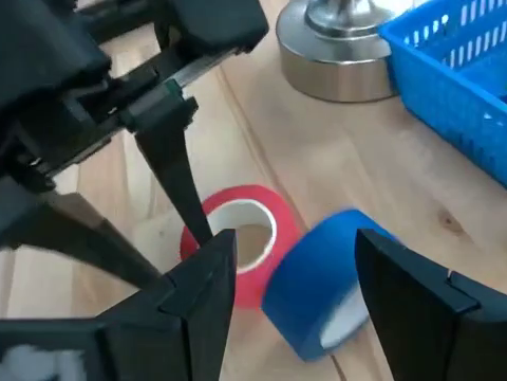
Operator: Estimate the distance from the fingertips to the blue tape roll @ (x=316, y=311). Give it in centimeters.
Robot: roughly 2.4 centimeters
